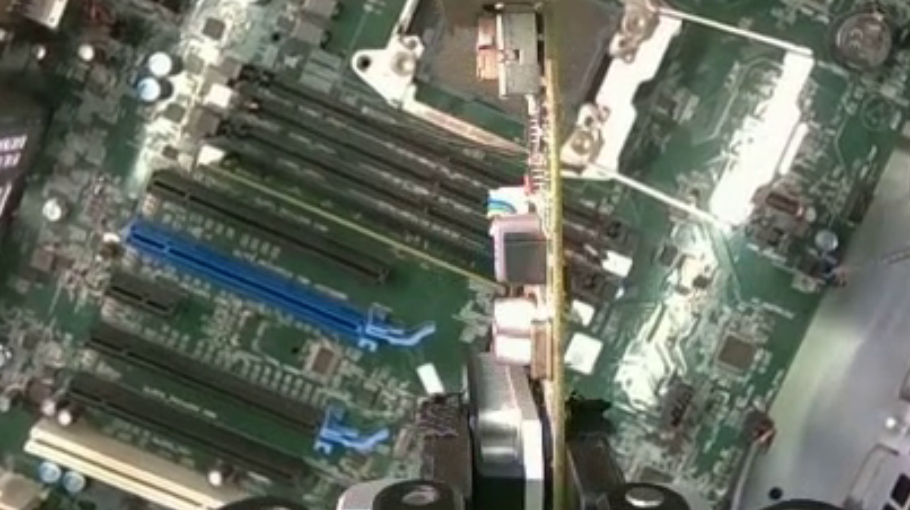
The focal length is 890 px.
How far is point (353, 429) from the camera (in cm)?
32.1
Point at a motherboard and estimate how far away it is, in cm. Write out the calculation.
Pixel: (242, 271)
Endpoints: (48, 36), (795, 346)
Apparent size = sqrt((795 - 48)^2 + (346 - 36)^2) = 809 px
True size ≈ 29.3 cm
Depth = focal length * true size / apparent size = 890 * 29.3 / 809 = 32.2 cm
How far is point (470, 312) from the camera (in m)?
0.33
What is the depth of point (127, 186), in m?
0.32
